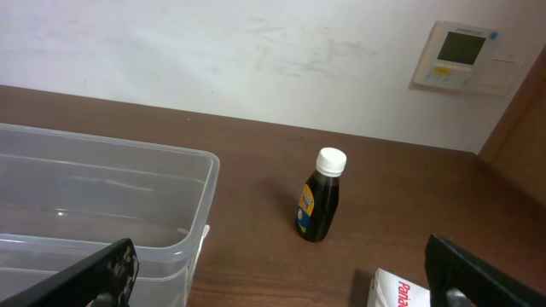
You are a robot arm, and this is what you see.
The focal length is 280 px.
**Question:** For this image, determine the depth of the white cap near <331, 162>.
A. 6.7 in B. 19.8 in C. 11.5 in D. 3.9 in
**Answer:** C

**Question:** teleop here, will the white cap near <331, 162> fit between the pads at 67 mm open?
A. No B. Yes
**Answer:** B

